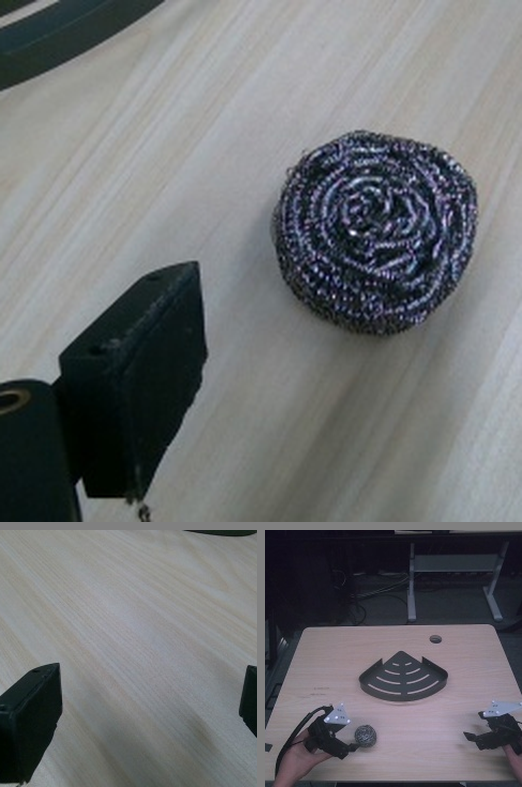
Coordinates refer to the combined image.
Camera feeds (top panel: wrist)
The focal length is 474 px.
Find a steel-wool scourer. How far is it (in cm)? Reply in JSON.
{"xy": [375, 231], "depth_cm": 12.2}
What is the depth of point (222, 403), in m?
0.148
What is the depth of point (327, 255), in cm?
12.3
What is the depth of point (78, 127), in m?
0.177
